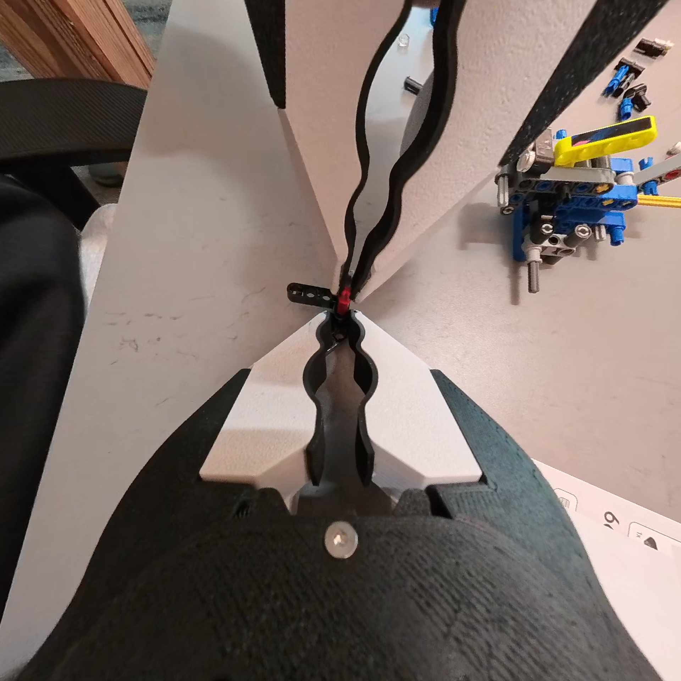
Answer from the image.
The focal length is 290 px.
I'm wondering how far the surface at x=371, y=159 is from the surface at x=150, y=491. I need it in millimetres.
202 mm
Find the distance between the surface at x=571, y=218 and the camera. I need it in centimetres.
14.5 cm
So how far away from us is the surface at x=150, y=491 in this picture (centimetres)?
6.0 cm
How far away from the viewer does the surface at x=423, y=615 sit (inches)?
1.6 in
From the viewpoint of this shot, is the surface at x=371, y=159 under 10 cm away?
no
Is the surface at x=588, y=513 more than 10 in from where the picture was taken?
no
